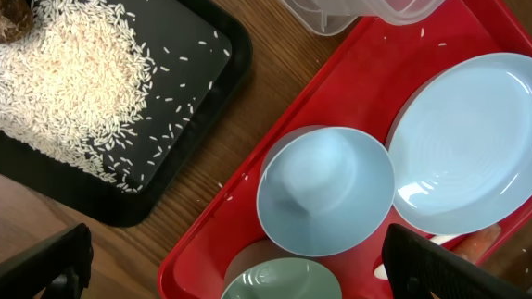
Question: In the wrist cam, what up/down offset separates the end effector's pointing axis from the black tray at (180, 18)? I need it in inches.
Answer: up: 2.0

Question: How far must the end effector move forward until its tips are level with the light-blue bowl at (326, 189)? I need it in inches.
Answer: 6.8

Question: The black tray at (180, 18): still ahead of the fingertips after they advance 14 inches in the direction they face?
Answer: No

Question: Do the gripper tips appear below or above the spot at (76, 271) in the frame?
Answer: Above

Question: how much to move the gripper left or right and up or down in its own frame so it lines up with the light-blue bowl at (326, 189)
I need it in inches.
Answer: right: 3.4; down: 4.3

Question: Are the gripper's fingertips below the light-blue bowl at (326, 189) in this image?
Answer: Yes

